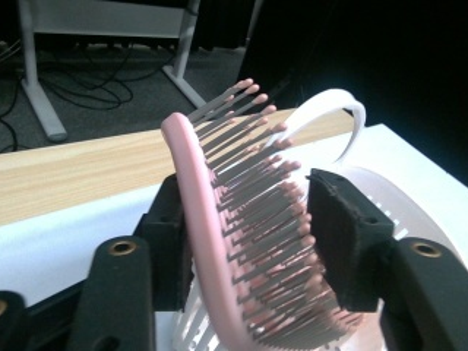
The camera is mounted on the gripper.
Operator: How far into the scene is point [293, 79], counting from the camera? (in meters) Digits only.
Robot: 1.516
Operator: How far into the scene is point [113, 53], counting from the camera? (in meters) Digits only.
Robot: 1.800
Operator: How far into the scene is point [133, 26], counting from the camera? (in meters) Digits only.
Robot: 1.494
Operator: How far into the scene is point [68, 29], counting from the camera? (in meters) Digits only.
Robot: 1.322
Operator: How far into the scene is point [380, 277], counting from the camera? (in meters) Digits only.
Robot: 0.075
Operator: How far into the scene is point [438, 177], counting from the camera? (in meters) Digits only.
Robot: 0.476
